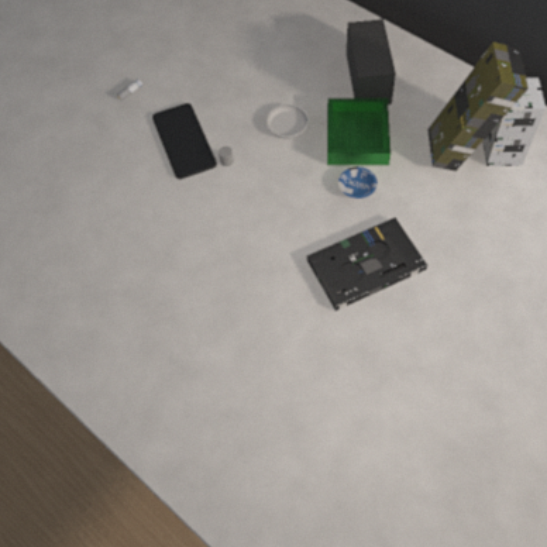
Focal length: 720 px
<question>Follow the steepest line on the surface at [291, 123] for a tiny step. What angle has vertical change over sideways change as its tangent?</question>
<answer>0 deg.</answer>
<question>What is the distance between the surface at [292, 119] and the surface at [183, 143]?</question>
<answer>7.6 inches.</answer>
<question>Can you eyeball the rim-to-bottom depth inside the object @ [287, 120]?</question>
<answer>0.4 inches.</answer>
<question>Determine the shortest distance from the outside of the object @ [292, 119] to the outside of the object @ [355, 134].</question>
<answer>1.3 inches.</answer>
